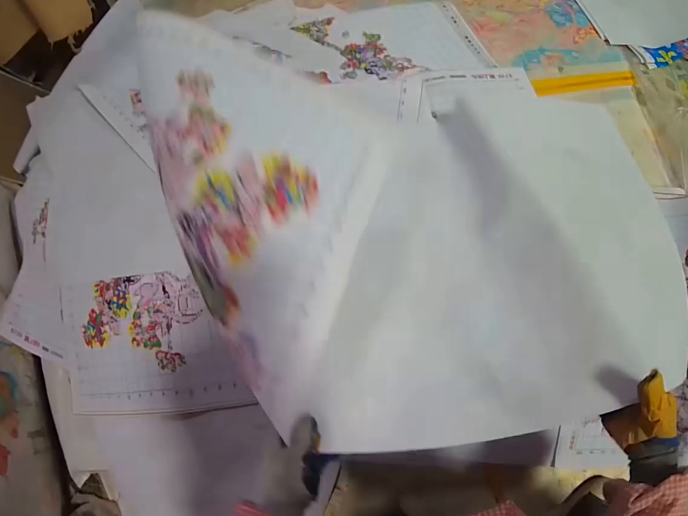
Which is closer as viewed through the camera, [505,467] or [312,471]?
[312,471]

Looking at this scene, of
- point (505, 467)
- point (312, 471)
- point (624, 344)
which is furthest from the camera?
point (505, 467)

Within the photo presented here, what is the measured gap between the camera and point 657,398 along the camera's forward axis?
0.775 feet

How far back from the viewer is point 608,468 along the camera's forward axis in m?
0.42

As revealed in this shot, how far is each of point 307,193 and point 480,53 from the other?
54.3cm

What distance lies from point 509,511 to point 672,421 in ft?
0.65

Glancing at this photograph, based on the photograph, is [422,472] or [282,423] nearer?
[282,423]

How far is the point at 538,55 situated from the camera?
25.17 inches

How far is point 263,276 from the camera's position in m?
0.34

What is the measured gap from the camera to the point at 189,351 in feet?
1.67

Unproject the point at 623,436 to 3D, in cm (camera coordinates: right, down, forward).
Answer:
(28.3, 19.4, 27.6)

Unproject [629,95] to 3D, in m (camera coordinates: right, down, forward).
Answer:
(0.608, -0.366, 0.579)

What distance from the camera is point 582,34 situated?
25.14 inches

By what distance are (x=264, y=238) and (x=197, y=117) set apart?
14.9 cm

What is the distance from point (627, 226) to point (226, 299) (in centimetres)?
46.2

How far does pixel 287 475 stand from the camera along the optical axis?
13.03 inches

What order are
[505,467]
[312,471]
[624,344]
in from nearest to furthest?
1. [624,344]
2. [312,471]
3. [505,467]

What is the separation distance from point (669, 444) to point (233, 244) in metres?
0.49

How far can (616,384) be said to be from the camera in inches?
11.47

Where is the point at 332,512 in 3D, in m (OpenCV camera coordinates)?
(-0.037, 0.397, 0.487)

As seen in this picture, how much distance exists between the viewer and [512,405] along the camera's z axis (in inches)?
13.78

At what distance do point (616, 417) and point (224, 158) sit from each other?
1.612 feet
